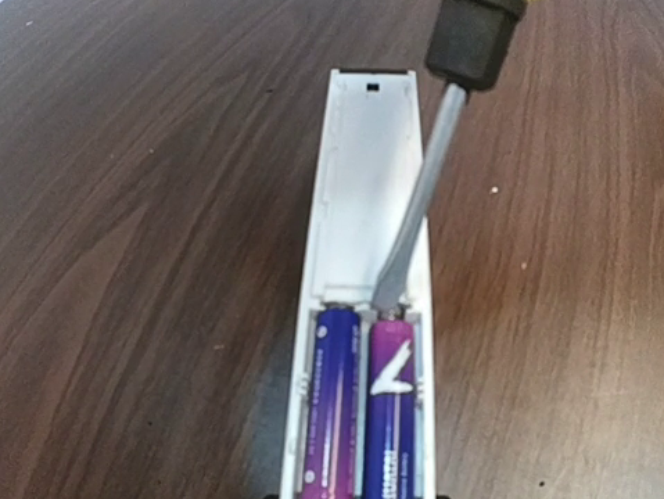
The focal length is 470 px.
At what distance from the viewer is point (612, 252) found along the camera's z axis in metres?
0.13

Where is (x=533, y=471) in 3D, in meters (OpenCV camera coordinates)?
(0.048, 0.053, 0.095)

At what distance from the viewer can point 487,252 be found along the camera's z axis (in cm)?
13.3

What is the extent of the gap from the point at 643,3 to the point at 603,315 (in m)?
0.26

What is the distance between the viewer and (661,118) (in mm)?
165

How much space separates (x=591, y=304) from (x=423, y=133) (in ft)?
0.28

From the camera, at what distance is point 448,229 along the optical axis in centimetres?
13.9

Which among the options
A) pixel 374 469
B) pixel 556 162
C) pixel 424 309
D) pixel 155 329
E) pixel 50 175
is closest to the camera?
pixel 374 469

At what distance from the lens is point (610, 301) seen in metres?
0.12

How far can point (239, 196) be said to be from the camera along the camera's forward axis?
15.7 centimetres

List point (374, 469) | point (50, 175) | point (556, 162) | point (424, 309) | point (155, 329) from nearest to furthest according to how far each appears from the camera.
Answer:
point (374, 469) < point (424, 309) < point (155, 329) < point (556, 162) < point (50, 175)

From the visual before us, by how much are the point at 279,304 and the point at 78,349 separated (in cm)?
6.5

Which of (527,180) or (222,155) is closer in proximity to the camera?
(527,180)

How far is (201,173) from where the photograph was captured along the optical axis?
0.17 m

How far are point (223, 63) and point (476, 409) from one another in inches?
7.47

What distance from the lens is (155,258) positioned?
14.5cm

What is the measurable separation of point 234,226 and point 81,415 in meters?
0.08

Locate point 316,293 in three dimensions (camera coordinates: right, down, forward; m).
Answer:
(-0.003, 0.010, 0.104)

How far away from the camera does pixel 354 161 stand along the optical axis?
0.13 meters

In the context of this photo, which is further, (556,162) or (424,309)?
(556,162)

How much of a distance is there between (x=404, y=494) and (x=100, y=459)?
83mm

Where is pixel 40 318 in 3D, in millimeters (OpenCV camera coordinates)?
(-99, 22, 136)
